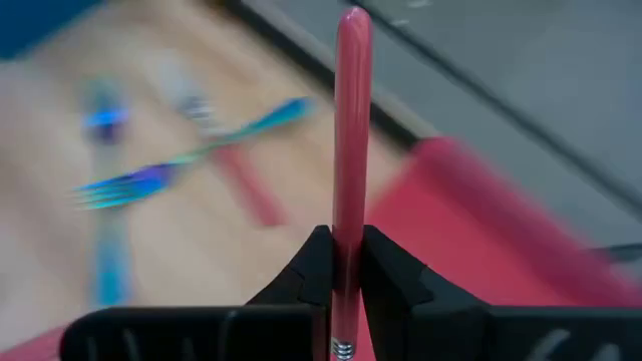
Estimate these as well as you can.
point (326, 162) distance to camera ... 12.1 in
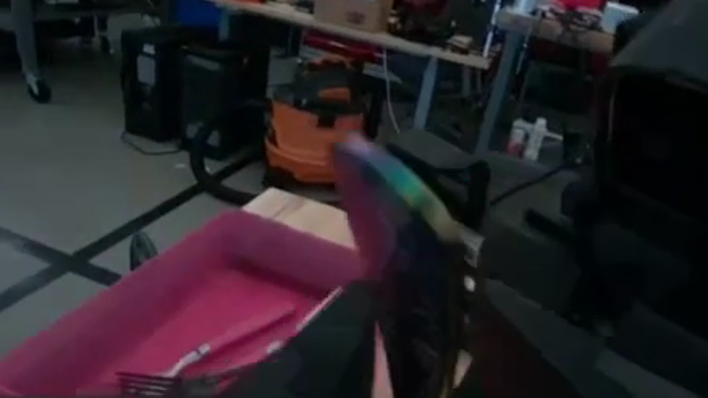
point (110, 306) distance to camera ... 15.4 in
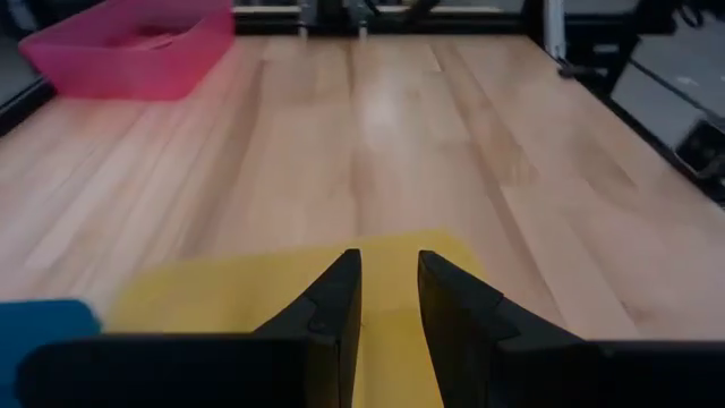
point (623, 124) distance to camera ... 17.5 in
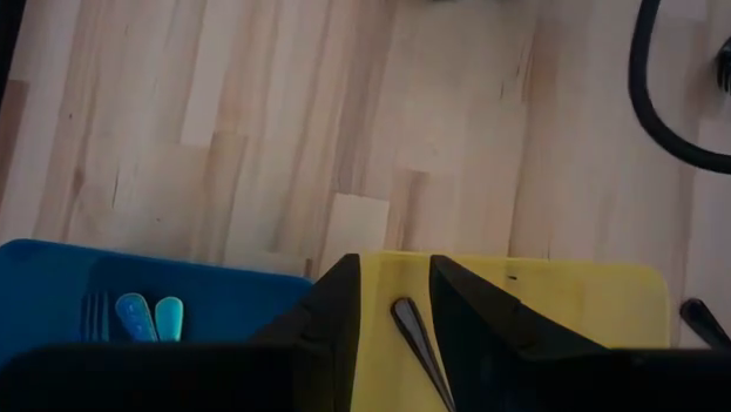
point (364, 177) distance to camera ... 11.2 in
